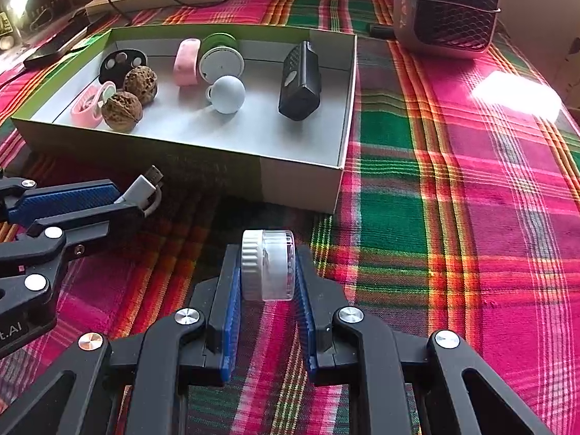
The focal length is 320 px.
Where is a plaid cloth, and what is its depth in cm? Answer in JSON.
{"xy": [478, 219], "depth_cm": 15.1}
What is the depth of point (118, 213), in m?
0.13
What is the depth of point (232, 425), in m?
0.10
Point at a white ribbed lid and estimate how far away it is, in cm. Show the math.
Pixel: (267, 251)
Endpoints: (267, 230), (267, 300)
Span in the image = 300 - 230 = 70 px
Physical span ≈ 2.5 cm
Distance = focal length * physical span / span in the image = 320 * 2.5 / 70 = 11.4 cm
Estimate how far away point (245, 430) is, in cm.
9.5
